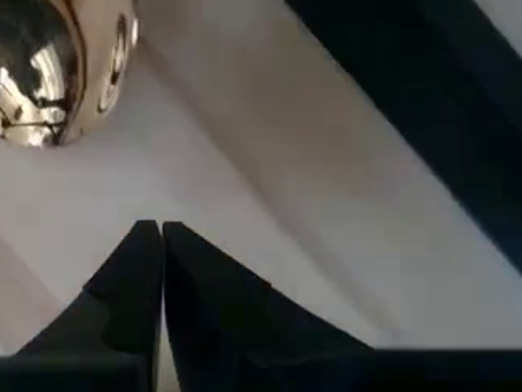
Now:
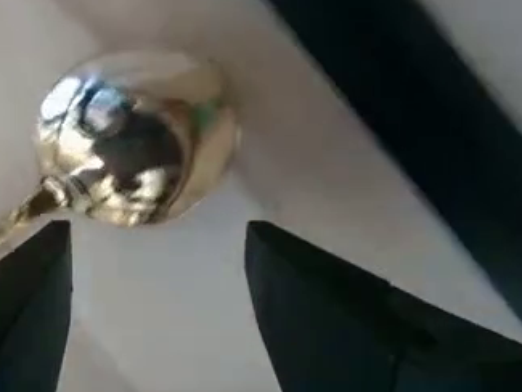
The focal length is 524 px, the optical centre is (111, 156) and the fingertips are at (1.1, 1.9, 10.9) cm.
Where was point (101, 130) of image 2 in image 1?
out of view
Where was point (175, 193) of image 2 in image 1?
[80, 88]
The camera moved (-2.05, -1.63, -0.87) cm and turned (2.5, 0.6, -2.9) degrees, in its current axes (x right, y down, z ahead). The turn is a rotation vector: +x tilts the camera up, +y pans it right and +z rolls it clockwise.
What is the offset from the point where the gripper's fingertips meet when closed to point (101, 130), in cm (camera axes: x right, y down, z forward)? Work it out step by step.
Same point in image 1: out of view, so can't triangulate
Depth: about 10.8 cm
Right of the camera = (x - centre x) * depth / focal length = (101 - 111) * 10.8 / 524 = -0.2 cm
Down from the camera = (y - centre y) * depth / focal length = (130 - 156) * 10.8 / 524 = -0.5 cm
From the fingertips = (right, down, depth) - fingertips = (-0.2, -0.5, 10.8) - (1.1, 1.9, 10.9) = (-1.3, -2.4, -0.1) cm
Would the fingertips close on that exact spot? no
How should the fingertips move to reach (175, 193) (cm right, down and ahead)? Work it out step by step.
Same point in image 1: (80, 88)
Lens distortion: small
With the camera's turn undone = (80, 88) rotated by (-2.5, -0.6, 2.9) degrees = (78, 109)
Disparity in x = 78 - 175 = -97 px
Pixels from centre = 78 - 111 = -33 px
Depth = (focal length * move right - pixels from centre * move ahead) / disparity = (524 * (-2.05) - (-33) * (-0.87)) / (-97) = (-1074.2 - 28.71) / (-97) = -1102.91 / (-97) = 11.4 cm
Right of the camera = (x - centre x) * depth / focal length = (175 - 111) * 11.4 / 524 = 1.4 cm
Down from the camera = (y - centre y) * depth / focal length = (193 - 156) * 11.4 / 524 = 0.8 cm
From the fingertips = (right, down, depth) - fingertips = (1.4, 0.8, 11.4) - (1.1, 1.9, 10.9) = (0.3, -1.1, 0.5) cm
Would the fingertips close on that exact spot? maybe
